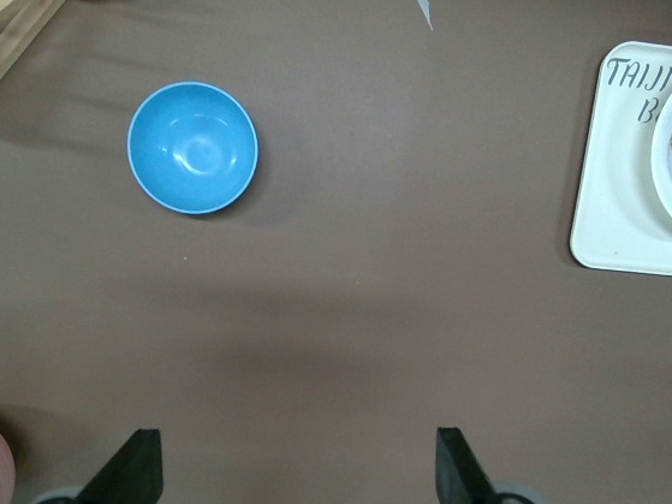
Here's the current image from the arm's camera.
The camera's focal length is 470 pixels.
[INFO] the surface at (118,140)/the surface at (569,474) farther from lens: The surface at (569,474).
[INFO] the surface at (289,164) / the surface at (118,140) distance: 19 cm.
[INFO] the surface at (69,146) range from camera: 52 cm.
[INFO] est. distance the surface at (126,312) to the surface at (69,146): 20 cm.
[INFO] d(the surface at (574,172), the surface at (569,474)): 39 cm.
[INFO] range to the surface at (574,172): 56 cm.
